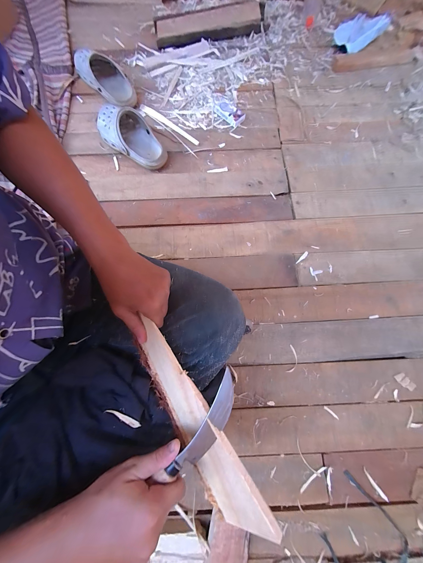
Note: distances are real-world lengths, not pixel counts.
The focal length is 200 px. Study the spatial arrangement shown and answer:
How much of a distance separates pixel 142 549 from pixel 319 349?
1.469 feet

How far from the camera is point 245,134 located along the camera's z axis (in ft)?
2.197

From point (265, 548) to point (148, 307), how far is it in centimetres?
53.0

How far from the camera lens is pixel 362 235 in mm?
572

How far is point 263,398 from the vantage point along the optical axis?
1.514 ft

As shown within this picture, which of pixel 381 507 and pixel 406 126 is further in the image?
pixel 406 126

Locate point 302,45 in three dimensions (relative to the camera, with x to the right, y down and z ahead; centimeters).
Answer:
(35.0, -90.6, 78.2)

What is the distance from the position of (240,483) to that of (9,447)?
0.974 feet

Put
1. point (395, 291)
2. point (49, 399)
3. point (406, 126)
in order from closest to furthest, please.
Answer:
1. point (49, 399)
2. point (395, 291)
3. point (406, 126)

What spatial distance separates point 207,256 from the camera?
1.829ft

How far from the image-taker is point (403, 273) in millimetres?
542

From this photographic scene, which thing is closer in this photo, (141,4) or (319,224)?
(319,224)

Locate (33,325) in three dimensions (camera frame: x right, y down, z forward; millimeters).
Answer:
(-219, 53, 250)

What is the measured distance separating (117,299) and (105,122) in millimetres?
652

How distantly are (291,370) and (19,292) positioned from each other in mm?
512

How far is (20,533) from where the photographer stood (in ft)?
0.597

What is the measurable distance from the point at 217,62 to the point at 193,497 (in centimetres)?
129.2

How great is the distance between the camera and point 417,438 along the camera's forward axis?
1.438 feet

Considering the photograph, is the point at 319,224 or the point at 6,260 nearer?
the point at 6,260

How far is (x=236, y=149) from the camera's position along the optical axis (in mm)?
655

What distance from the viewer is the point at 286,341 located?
48.9cm

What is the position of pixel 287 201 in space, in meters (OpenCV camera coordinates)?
(0.228, -0.241, 0.610)

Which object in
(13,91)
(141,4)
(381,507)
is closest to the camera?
(13,91)
